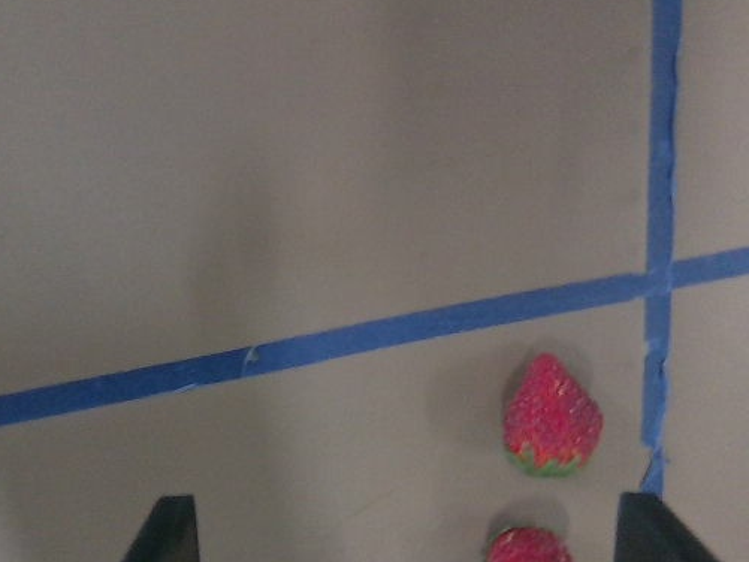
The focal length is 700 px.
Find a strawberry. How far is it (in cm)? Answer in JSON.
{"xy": [553, 422], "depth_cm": 21.8}
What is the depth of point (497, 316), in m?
0.23
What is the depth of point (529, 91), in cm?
20.9
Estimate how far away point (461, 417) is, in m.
0.24
